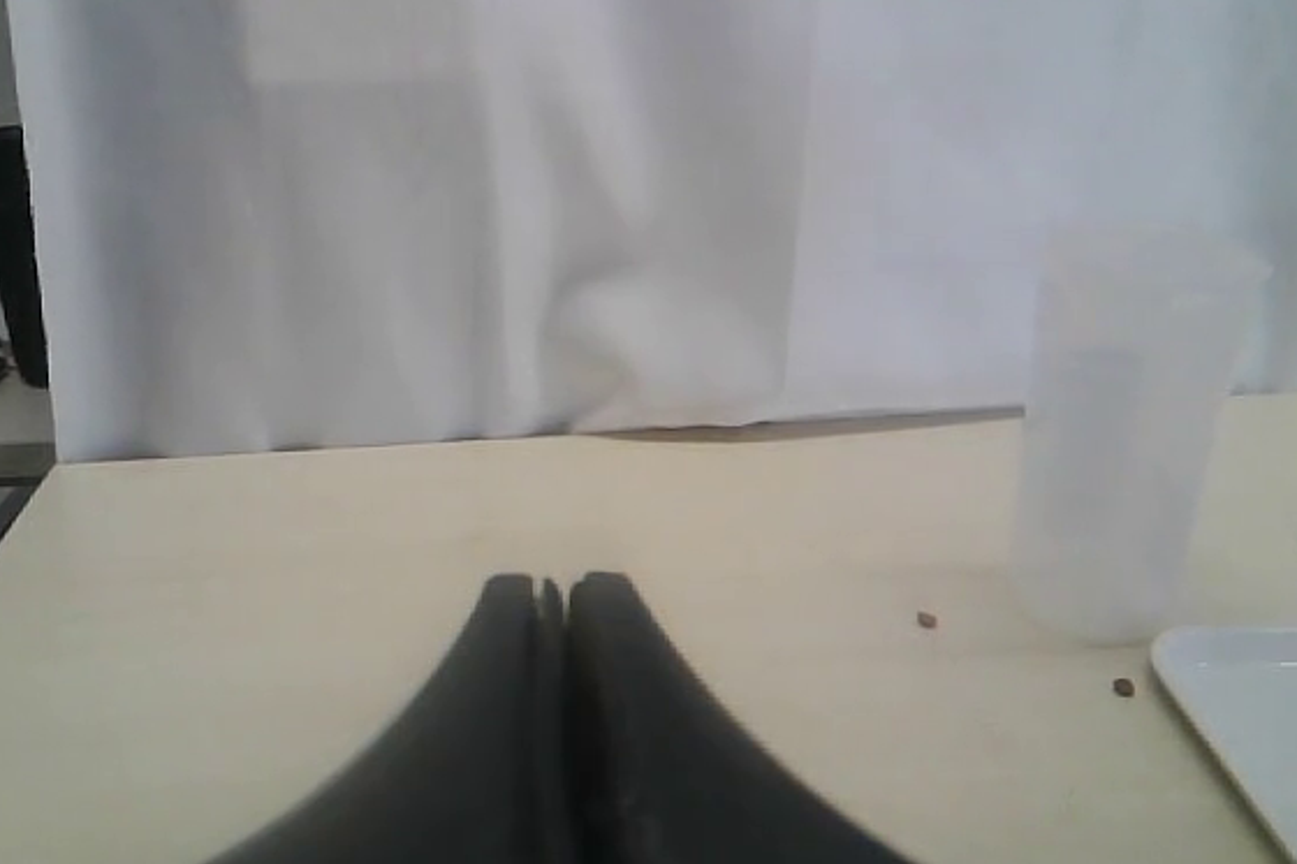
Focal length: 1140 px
Seen from the camera, the container lies at a depth of 467 mm.
The longest visible dimension of the container is 179 mm.
